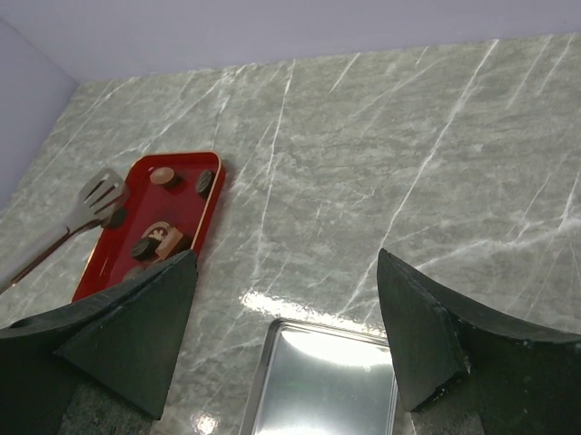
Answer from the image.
Is the red tray seen at column 178, row 206 left or right of the gripper, and by how much? -> Left 15.0 cm.
Distance from the jaw tips to the red tray seen at column 178, row 206 along the approach axis? -> 21.9 cm.
